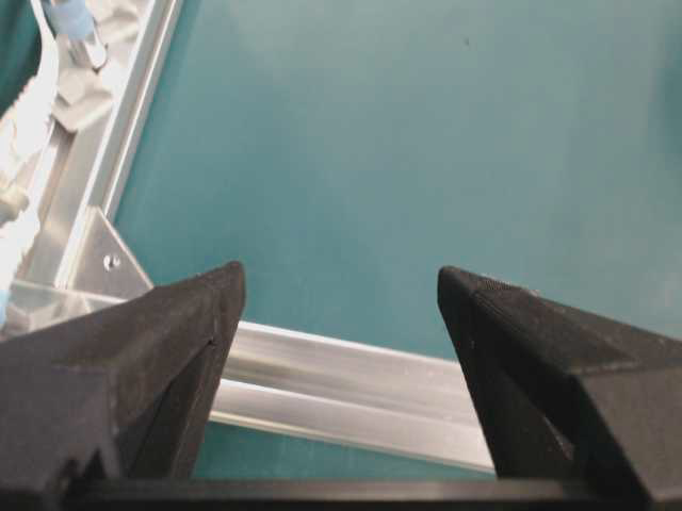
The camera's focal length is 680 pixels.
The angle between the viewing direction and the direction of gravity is 18°.
